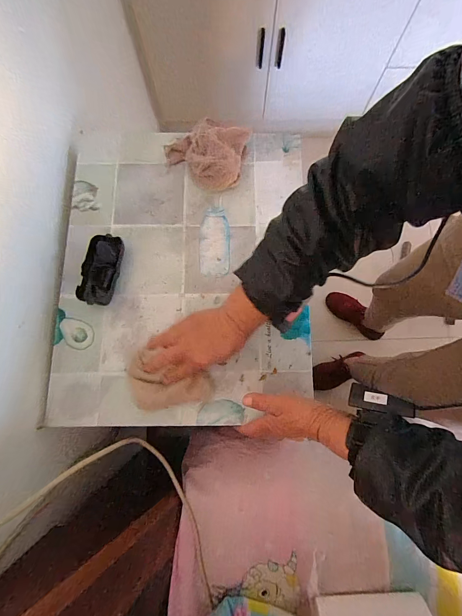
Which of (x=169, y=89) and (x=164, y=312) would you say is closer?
(x=164, y=312)

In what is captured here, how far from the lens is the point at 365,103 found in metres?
1.189

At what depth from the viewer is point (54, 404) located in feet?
1.487

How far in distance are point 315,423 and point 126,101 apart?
1.312 meters

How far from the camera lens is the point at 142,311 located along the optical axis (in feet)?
1.559

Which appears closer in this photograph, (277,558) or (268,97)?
(277,558)

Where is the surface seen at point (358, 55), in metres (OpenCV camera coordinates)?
(0.444, -0.875, 1.033)

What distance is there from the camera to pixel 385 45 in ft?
3.281

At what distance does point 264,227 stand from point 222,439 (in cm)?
39.9

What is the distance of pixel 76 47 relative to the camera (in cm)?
99.8

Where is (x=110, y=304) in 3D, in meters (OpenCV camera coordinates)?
(-0.189, -0.006, 0.477)

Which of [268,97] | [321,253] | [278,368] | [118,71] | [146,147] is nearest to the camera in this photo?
[321,253]

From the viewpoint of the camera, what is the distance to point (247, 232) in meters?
0.501

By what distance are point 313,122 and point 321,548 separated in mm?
1426

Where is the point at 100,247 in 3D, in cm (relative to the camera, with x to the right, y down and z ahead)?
(-20.1, -9.4, 47.1)

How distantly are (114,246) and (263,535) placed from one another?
51.6 cm

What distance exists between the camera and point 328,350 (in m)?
1.125

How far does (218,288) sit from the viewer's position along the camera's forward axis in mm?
478

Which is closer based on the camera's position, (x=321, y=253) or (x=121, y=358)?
(x=321, y=253)

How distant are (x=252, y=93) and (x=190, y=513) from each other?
1.335 meters

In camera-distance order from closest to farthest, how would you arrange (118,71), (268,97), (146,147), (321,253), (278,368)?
(321,253), (278,368), (146,147), (118,71), (268,97)

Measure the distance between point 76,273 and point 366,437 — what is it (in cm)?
47.0

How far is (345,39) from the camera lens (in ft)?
3.226
